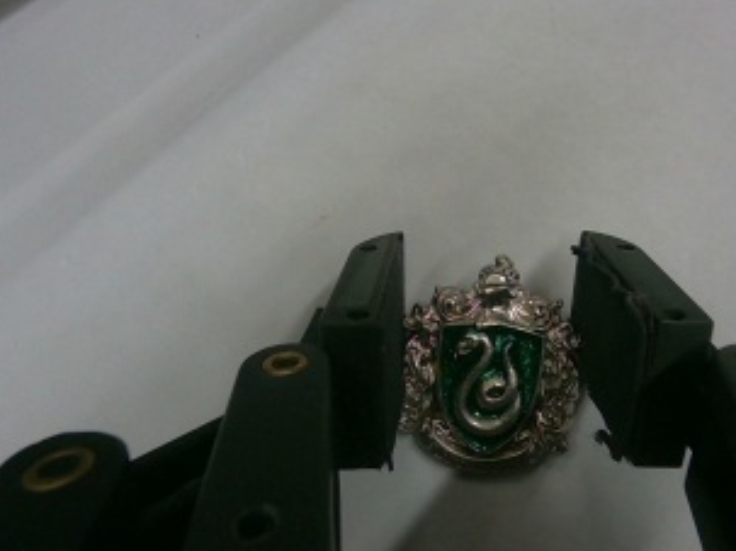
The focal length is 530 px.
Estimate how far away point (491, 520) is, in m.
0.098
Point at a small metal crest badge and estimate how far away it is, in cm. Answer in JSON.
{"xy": [489, 375], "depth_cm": 8.4}
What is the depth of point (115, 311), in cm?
11.3
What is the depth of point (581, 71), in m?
0.136
